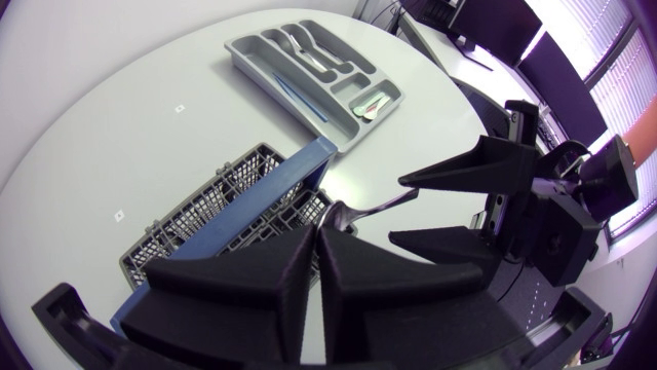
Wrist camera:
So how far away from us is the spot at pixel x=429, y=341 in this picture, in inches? Close to 1.1 in.
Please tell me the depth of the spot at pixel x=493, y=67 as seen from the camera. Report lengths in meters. Maybe 1.108 m.
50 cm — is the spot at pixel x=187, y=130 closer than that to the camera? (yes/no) yes
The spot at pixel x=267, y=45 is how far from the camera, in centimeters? Its depth is about 46.7 cm.
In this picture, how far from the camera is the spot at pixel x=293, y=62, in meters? It's roughly 0.452 m from the lens.
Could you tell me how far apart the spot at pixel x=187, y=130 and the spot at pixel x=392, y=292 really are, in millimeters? 432 mm or so.
